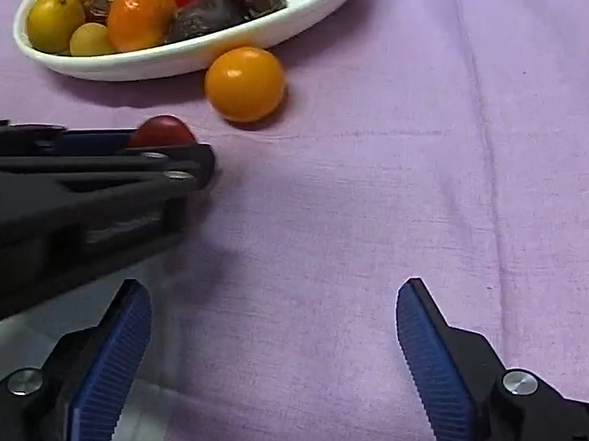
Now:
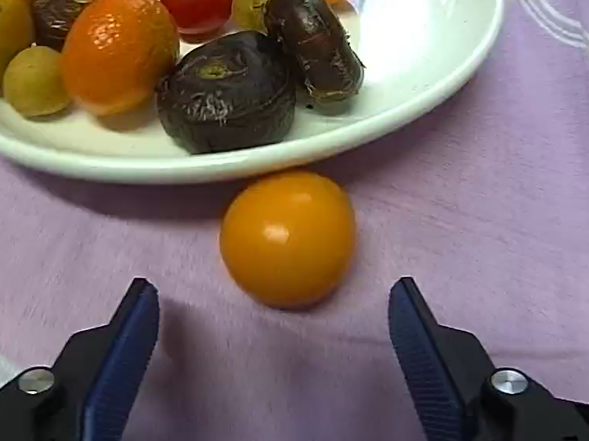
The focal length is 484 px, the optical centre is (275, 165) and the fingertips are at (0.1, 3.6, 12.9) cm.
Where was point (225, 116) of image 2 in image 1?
[204, 31]
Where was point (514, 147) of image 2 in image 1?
[399, 34]
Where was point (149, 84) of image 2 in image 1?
[161, 29]
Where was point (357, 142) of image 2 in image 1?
[282, 28]
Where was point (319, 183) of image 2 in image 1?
[261, 50]
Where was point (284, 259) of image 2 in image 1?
[239, 91]
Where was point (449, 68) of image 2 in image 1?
out of view
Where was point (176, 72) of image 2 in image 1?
[176, 19]
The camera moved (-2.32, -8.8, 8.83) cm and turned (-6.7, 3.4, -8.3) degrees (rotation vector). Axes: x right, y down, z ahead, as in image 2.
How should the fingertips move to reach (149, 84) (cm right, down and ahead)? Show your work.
Same point in image 1: (161, 29)
Lens distortion: too large to triangulate
Estimated depth ≈ 15.0 cm
Right of the camera = (x - centre x) * depth / focal length = (149 - 275) * 15.0 / 484 = -3.9 cm
Down from the camera = (y - centre y) * depth / focal length = (84 - 165) * 15.0 / 484 = -2.5 cm
From the fingertips = (right, down, depth) - fingertips = (-3.9, -2.5, 15.0) - (0.1, 3.6, 12.9) = (-4.0, -6.1, 2.1) cm
Is that point where the fingertips would close? no
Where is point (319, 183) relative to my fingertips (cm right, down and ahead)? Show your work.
Same point in image 1: (261, 50)
Lens distortion: small
Corrected for the turn = (261, 50) rotated by (6.7, -3.4, 8.3) degrees = (253, -15)
Disparity in y = -15 - 183 = -198 px
Pixels from centre = -15 - 165 = -180 px
Depth = (focal length * move down - pixels from centre * move ahead) / disparity = (484 * (-8.8) - (-180) * 8.83) / (-198) = (-4259.2 - (-1589.4)) / (-198) = -2669.8 / (-198) = 13.5 cm
Right of the camera = (x - centre x) * depth / focal length = (319 - 275) * 13.5 / 484 = 1.2 cm
Down from the camera = (y - centre y) * depth / focal length = (183 - 165) * 13.5 / 484 = 0.5 cm
From the fingertips = (right, down, depth) - fingertips = (1.2, 0.5, 13.5) - (0.1, 3.6, 12.9) = (1.1, -3.1, 0.6) cm
Is that point where the fingertips would close? no
